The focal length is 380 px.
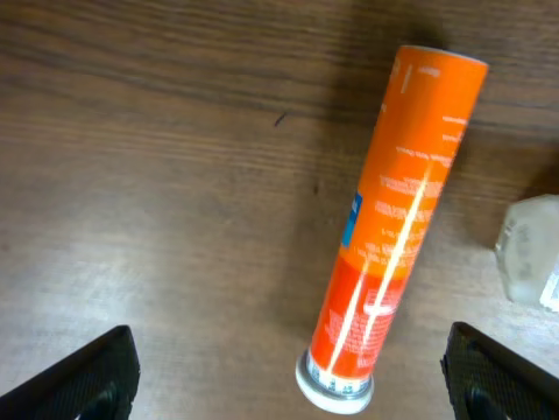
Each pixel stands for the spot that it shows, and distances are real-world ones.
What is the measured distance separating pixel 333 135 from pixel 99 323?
0.478 ft

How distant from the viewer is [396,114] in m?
0.113

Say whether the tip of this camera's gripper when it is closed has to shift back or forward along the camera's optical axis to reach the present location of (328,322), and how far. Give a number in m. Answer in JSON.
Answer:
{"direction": "forward", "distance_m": 0.049}

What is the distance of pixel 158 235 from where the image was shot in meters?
0.167

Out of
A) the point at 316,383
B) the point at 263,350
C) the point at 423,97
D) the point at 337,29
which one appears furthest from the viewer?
the point at 263,350

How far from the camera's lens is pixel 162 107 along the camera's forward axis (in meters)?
0.147

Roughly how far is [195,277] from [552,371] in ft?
0.580

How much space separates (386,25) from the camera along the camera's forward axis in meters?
0.128

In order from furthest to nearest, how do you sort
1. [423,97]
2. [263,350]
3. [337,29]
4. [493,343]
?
[263,350], [337,29], [423,97], [493,343]

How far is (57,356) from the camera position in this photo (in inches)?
7.90

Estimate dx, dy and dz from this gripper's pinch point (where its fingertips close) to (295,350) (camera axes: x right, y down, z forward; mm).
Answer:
(5, 35, 89)

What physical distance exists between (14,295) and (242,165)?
134 millimetres

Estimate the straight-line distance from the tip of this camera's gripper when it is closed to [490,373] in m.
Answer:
0.045

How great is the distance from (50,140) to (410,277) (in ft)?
0.527

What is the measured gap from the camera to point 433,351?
0.581 feet

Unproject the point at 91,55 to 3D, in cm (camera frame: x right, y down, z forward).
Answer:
(-6.9, -5.7, 14.2)

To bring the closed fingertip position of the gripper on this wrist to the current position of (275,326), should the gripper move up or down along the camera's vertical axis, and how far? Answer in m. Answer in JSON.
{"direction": "down", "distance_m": 0.021}

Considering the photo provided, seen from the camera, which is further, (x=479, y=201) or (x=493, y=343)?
(x=479, y=201)

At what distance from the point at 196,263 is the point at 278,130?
2.78 inches

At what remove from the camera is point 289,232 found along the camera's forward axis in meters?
0.161

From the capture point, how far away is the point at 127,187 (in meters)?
0.160

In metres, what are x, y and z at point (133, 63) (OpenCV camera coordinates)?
(-0.054, -0.054, 0.142)

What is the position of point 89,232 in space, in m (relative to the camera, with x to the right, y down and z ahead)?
(-0.084, 0.010, 0.170)

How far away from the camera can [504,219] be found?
0.486 feet

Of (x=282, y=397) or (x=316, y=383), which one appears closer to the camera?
(x=316, y=383)

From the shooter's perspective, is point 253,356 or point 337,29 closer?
point 337,29
